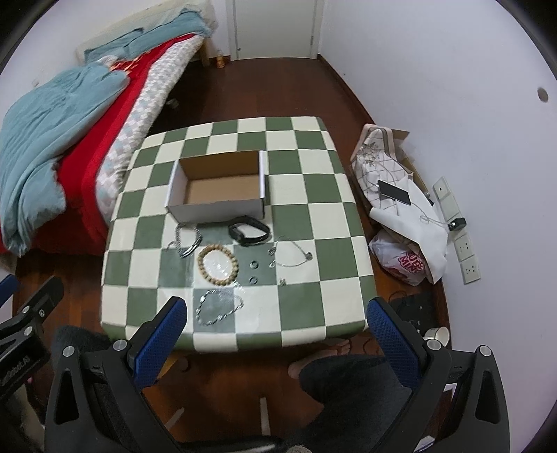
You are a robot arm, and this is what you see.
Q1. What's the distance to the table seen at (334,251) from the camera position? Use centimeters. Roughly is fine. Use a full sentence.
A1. The distance from the camera to the table seen at (334,251) is 40 cm.

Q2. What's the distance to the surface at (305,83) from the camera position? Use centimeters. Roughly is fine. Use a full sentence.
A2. The distance from the camera to the surface at (305,83) is 147 cm.

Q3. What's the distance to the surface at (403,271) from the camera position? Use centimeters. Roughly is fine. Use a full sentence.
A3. The distance from the camera to the surface at (403,271) is 72 cm.

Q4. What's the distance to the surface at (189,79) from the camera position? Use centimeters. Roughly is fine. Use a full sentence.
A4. The distance from the camera to the surface at (189,79) is 153 cm.

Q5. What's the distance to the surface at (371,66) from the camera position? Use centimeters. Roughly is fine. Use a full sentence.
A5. The distance from the camera to the surface at (371,66) is 95 cm.

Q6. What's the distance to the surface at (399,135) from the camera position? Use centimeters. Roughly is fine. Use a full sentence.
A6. The distance from the camera to the surface at (399,135) is 77 cm.

